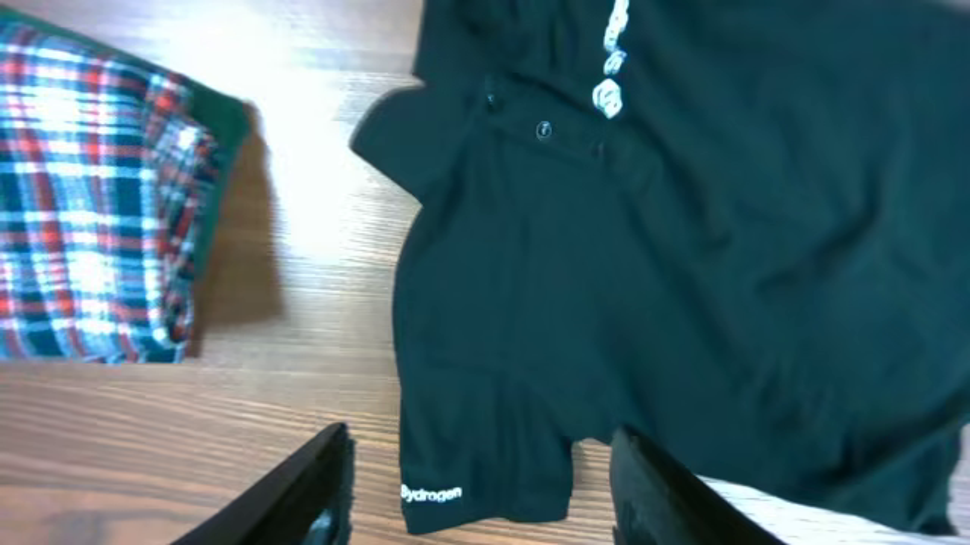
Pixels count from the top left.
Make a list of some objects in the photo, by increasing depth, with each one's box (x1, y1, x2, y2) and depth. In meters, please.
folded plaid cloth: [0, 18, 220, 362], 0.289 m
dark green shirt: [353, 0, 970, 534], 0.382 m

